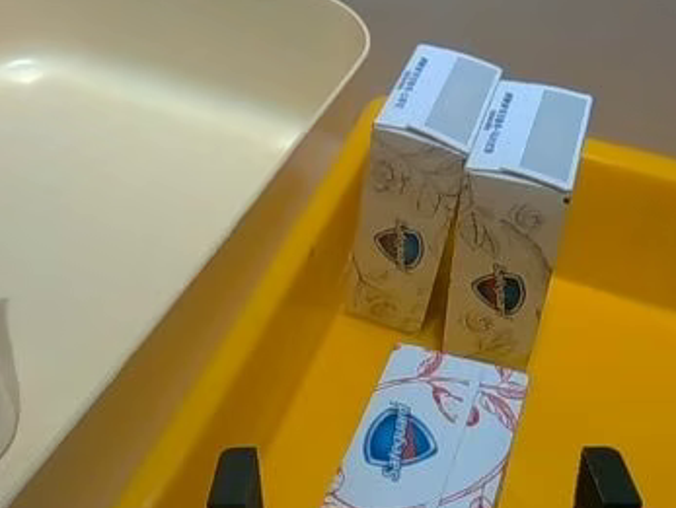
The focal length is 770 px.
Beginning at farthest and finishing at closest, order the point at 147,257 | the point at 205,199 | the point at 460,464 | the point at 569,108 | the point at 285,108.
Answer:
the point at 285,108, the point at 205,199, the point at 147,257, the point at 569,108, the point at 460,464

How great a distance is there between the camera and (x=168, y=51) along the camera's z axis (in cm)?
43.8

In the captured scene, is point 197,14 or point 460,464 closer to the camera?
point 460,464

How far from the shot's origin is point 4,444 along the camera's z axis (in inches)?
10.94

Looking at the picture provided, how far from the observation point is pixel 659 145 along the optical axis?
0.365 metres

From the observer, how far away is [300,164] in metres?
0.301

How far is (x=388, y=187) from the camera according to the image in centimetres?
27.8

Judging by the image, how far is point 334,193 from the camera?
0.285 m

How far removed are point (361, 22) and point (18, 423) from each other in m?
0.231

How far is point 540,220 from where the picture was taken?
250mm

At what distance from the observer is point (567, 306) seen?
34.4 centimetres

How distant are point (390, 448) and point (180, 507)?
6.9cm

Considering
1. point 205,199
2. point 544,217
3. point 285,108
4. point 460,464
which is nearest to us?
point 460,464

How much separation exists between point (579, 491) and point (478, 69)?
177 millimetres

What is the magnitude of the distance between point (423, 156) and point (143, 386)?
0.389 feet

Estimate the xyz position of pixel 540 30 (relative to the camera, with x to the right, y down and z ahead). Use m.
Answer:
(0.093, -0.102, 0.355)

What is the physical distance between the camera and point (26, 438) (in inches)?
11.22

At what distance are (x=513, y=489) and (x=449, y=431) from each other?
12.2 centimetres

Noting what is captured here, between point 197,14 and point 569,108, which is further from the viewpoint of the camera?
point 197,14

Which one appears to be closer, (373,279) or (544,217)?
(544,217)

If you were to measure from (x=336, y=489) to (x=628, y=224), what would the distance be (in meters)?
0.217

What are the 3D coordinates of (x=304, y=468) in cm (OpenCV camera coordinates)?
(-1.2, 8.0, 28.0)

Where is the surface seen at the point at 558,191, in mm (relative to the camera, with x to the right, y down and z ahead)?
(69, -19, 241)
